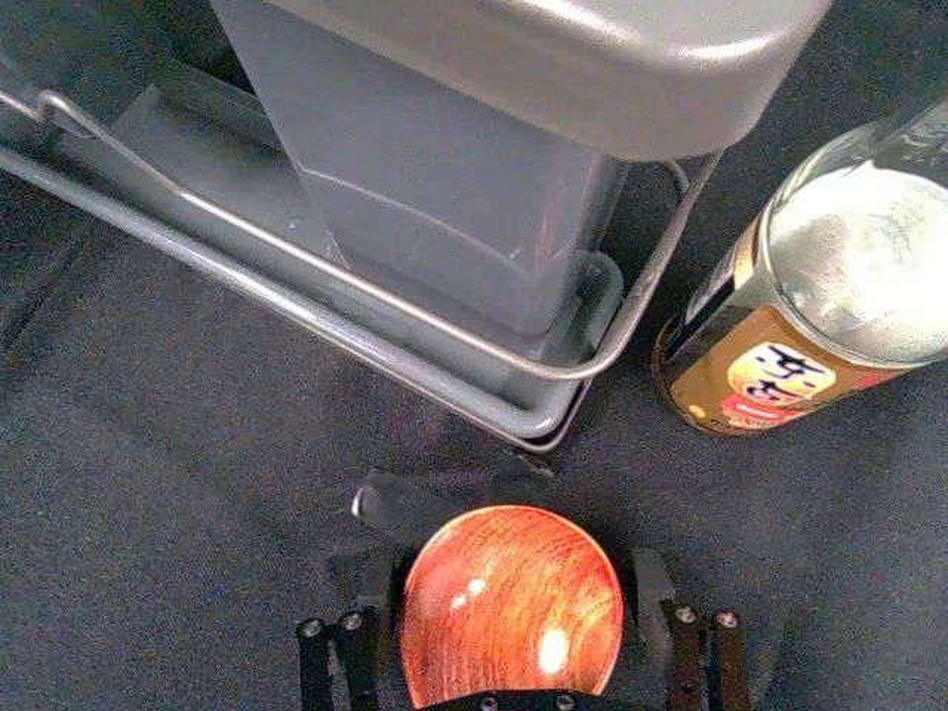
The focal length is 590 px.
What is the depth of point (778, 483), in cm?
19.1
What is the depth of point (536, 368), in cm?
11.6
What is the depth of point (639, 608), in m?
0.17
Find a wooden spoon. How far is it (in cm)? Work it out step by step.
Pixel: (511, 591)
Opposite edges: (403, 610), (620, 594)
Size in pixels = sqrt((620 - 403)^2 + (610 - 594)^2) = 218 px
True size ≈ 6.2 cm
Depth = focal length * true size / size in pixels = 590 * 6.2 / 218 = 16.8 cm
